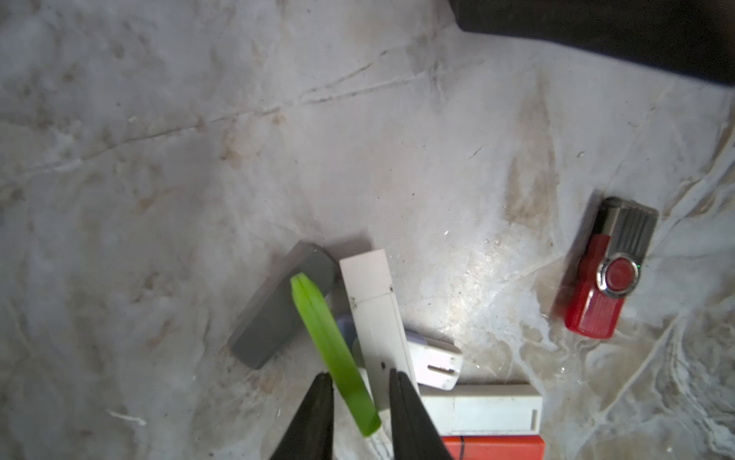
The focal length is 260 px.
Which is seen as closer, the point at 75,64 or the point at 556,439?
the point at 75,64

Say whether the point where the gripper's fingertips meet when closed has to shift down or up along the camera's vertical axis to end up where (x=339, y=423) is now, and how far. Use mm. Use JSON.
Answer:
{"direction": "down", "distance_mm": 26}

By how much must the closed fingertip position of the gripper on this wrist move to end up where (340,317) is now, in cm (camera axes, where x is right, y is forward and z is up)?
(-1.0, 1.0, 1.9)

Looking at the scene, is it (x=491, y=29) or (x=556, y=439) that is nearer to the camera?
(x=491, y=29)

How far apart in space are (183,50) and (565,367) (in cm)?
19.8

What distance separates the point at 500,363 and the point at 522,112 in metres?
0.099

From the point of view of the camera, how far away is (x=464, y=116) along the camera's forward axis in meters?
0.102

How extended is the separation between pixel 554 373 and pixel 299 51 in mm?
166

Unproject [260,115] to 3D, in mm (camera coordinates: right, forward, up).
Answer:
(-39, 97, 42)

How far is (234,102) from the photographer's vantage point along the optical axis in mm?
96

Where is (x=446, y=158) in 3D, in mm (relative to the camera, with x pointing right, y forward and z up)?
(33, 103, 29)

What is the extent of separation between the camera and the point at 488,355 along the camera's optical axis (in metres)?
0.113

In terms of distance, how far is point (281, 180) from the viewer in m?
0.100

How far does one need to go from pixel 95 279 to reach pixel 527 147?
0.178m

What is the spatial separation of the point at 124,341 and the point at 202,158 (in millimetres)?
76

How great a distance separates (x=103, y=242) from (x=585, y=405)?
8.50 inches

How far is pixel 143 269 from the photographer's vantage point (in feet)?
0.331

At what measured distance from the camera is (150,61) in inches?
3.68

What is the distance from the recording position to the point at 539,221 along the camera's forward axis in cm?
10.8

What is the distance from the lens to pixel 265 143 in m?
0.099

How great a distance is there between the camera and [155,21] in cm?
9.2

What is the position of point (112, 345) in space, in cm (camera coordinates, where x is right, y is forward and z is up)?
(-10.1, 10.3, -4.1)

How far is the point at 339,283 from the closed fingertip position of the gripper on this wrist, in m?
0.035

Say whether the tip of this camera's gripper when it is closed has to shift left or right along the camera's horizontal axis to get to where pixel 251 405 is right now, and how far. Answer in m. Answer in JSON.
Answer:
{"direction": "left", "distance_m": 0.048}

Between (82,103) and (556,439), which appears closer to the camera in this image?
(82,103)
